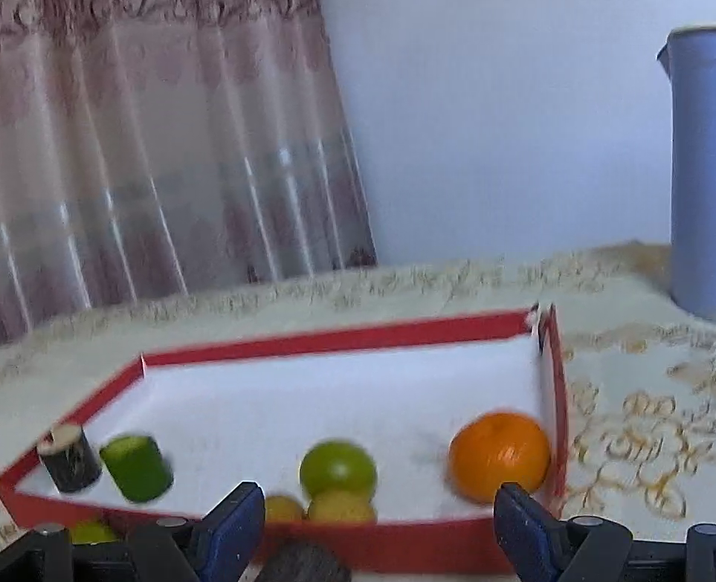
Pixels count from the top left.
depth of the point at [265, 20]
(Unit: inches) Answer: 48.2
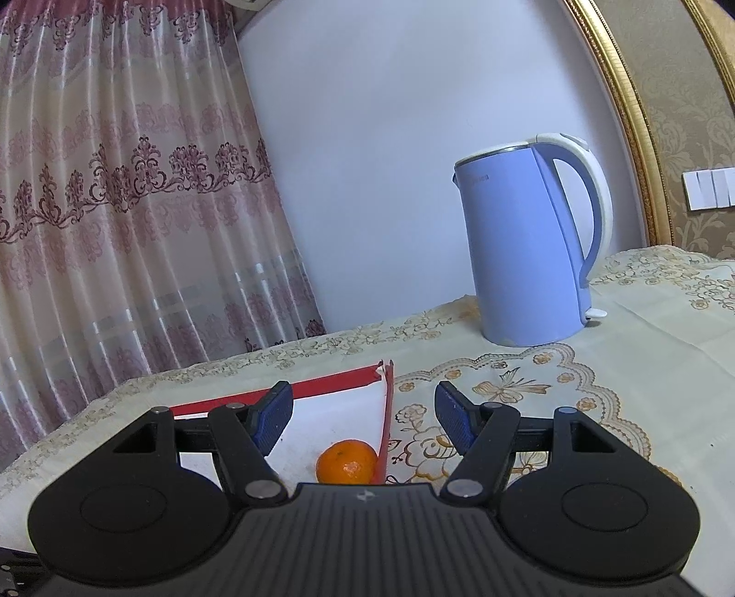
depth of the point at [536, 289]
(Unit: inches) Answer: 13.8
